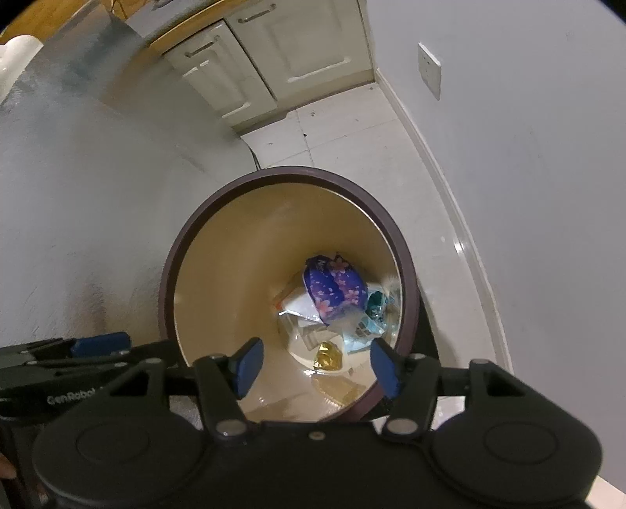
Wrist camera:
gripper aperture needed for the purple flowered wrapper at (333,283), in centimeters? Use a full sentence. The width of the purple flowered wrapper at (333,283) is 7.8 cm.
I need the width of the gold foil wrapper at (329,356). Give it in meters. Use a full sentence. The physical width of the gold foil wrapper at (329,356) comes out to 0.043 m.
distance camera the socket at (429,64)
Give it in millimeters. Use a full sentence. The depth of the socket at (429,64) is 428 mm.
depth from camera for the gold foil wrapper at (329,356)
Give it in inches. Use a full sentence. The gold foil wrapper at (329,356) is at a depth of 18.1 in.
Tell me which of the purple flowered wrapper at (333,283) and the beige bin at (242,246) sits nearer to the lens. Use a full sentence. Weighing the purple flowered wrapper at (333,283) against the beige bin at (242,246) for camera distance, the nearer is the beige bin.
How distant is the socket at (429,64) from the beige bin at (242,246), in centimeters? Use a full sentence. The Euclidean distance from the beige bin at (242,246) to the socket at (429,64) measures 48.7 cm.
